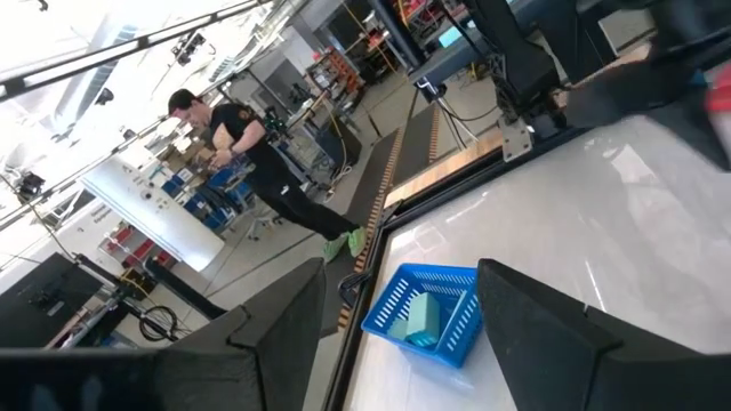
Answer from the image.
Q: How far is the spot at 368,93 from me, looking through this camera? [feet]
A: 17.1 ft.
Q: the spot at 637,260 or the spot at 123,185 nearer to camera
A: The spot at 637,260.
Q: Estimate the distance between the camera and the spot at 258,79. [feet]
A: 16.3 ft.
Q: what depth is the spot at 583,56 at
[feet]
A: 2.9 ft.
